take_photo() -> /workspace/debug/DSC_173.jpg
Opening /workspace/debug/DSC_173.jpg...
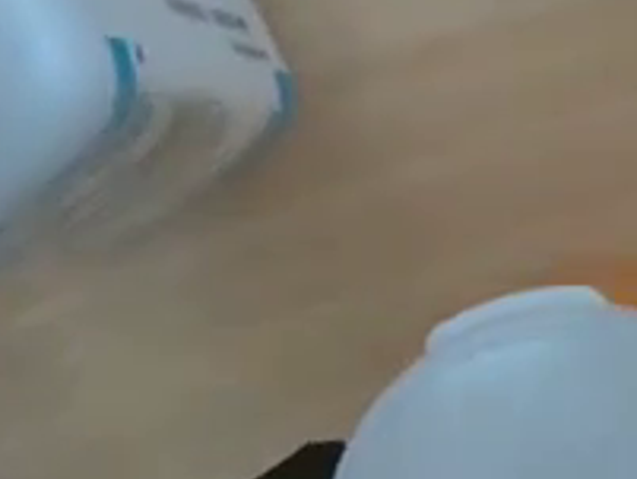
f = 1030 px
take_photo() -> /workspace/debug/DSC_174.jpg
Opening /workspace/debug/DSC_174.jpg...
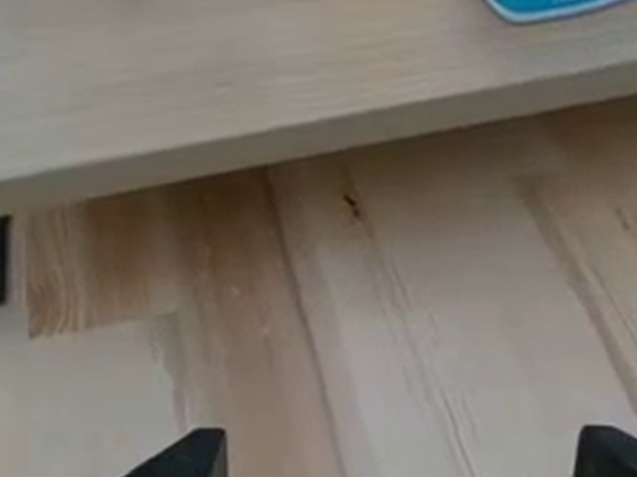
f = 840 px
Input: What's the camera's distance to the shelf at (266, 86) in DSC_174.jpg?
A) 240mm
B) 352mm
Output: A)
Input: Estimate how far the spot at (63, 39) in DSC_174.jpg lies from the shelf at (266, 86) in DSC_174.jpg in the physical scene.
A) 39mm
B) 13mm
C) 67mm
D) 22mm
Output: C)
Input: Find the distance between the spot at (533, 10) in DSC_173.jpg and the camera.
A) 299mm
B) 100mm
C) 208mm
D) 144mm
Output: D)
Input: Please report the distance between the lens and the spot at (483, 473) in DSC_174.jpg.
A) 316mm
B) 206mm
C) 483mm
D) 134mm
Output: B)
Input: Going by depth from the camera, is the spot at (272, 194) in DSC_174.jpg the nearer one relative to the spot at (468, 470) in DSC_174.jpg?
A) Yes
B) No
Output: B)
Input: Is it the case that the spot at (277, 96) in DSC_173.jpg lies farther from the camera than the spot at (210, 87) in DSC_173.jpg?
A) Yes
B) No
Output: A)
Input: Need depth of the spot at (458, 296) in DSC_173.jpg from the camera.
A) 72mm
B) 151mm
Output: B)
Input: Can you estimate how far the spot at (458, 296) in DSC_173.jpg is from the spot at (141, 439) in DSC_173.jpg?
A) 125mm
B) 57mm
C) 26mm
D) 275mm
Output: B)
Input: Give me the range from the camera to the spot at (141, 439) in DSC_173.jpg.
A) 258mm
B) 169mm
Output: B)
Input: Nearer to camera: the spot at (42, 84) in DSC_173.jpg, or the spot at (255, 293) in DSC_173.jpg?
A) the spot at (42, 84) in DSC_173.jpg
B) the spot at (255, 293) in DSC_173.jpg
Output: A)
